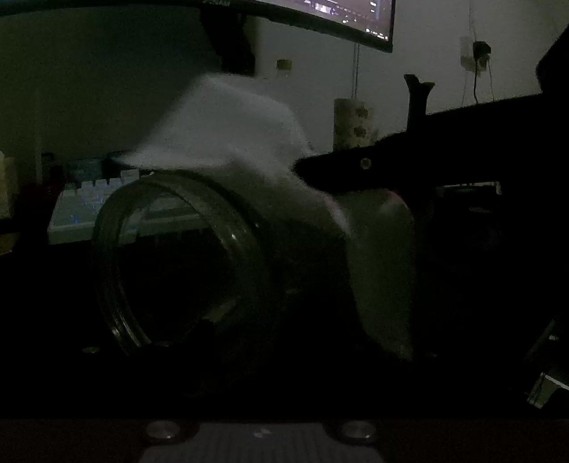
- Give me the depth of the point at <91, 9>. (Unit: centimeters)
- about 40.7 centimeters
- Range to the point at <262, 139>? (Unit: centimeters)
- about 14.7 centimeters
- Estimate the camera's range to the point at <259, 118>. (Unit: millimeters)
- about 146 millimeters
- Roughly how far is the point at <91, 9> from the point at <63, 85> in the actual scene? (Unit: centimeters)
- about 14.7 centimeters
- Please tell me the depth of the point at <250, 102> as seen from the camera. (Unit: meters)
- about 0.143 meters
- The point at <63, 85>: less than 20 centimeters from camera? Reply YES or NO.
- NO
